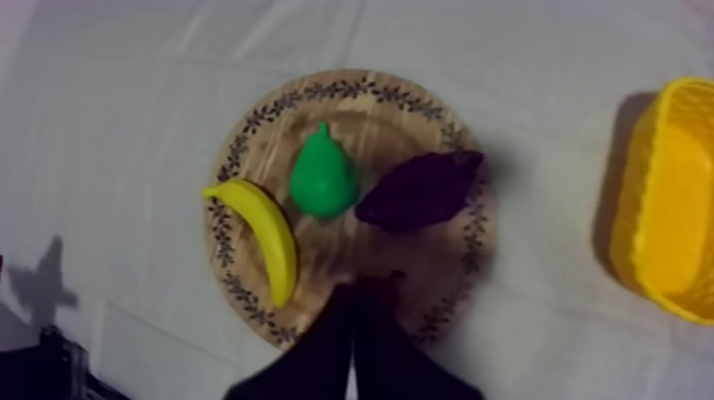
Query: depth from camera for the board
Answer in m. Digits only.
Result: 0.425
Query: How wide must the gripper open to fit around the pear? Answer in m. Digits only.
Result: 0.065
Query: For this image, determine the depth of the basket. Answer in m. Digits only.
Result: 0.366
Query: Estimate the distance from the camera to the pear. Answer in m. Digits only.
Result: 0.379
